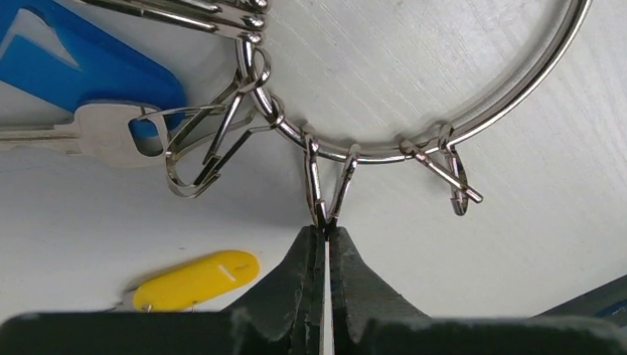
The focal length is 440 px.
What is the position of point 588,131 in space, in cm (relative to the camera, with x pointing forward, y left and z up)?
(14.9, -9.7, 1.6)

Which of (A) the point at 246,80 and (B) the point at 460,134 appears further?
(B) the point at 460,134

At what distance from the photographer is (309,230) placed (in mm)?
134

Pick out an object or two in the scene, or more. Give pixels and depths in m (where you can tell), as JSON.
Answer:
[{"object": "yellow-headed key", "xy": [197, 280], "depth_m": 0.167}, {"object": "silver key", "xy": [21, 132], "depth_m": 0.108}, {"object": "blue tag", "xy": [50, 47], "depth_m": 0.092}, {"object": "keyring", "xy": [544, 68]}]

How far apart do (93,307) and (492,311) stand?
22.1cm

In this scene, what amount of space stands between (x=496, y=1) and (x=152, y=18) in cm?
8.0

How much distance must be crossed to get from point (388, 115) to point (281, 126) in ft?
0.107

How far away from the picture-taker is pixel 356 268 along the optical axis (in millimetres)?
102

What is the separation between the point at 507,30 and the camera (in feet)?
0.367

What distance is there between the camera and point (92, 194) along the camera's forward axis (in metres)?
0.131

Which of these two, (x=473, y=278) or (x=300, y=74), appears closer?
(x=300, y=74)

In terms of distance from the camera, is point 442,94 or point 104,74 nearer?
point 104,74

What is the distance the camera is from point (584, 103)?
0.452 feet

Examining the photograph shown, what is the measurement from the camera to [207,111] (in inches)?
4.32

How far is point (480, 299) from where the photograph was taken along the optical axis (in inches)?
9.73

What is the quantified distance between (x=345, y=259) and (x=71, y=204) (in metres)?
0.084

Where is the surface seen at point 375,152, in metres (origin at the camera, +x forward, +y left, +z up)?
(0.134, -0.019, 0.008)

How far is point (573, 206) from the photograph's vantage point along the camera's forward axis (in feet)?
0.613
